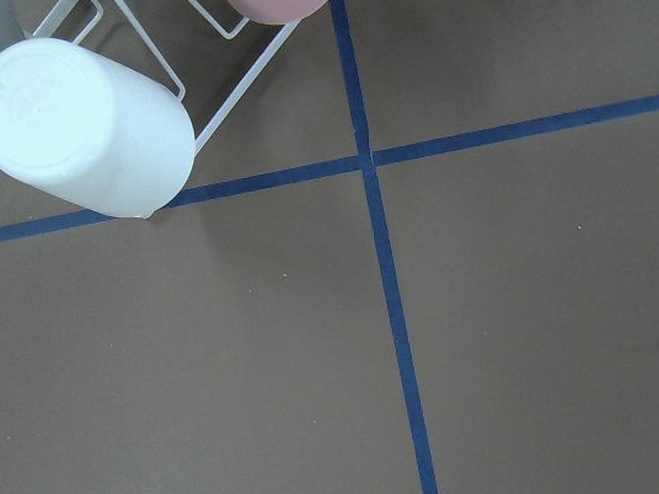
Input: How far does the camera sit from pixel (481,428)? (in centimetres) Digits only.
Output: 37.1
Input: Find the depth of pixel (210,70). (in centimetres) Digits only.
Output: 38.1
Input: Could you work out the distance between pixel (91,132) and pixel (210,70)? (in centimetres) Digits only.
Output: 17.5
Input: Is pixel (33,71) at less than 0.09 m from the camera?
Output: no
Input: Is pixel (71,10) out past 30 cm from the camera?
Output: yes
